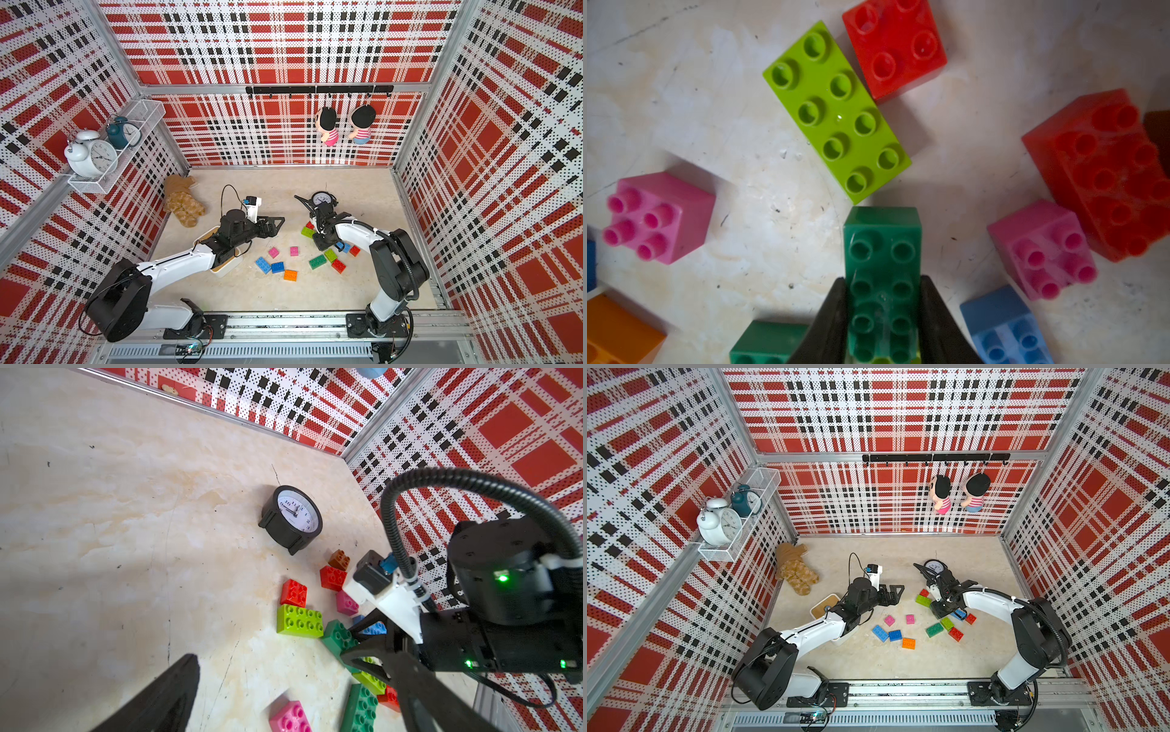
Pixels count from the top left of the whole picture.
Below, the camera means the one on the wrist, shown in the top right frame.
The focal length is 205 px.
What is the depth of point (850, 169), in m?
0.087
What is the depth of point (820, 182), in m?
0.111
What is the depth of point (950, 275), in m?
0.117
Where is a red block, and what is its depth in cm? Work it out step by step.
Location: (893, 47)
Opposite edges: (856, 57), (936, 26)
Size in the image = √((936 - 856)² + (57 - 26)²) = 86 px
True size ≈ 3.1 cm
Depth = focal length · true size / size in the image = 205 · 3.1 / 86 = 7.4 cm
